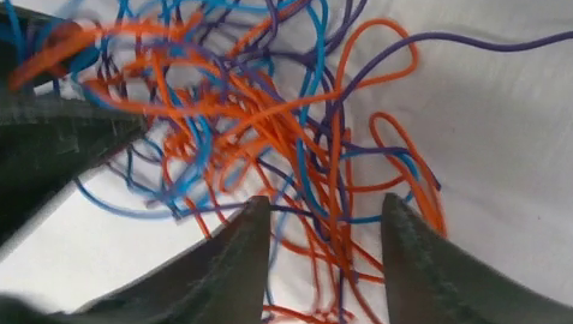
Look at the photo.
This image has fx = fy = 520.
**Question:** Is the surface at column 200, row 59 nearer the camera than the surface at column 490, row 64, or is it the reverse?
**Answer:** the surface at column 490, row 64

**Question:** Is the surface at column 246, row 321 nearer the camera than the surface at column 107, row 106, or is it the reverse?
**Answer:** the surface at column 246, row 321

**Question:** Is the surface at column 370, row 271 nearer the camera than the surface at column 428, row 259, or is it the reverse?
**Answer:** the surface at column 428, row 259

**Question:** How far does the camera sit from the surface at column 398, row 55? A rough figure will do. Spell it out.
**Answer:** sixteen centimetres

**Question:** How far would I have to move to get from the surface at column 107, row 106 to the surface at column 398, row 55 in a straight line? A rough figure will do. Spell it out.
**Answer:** nine centimetres

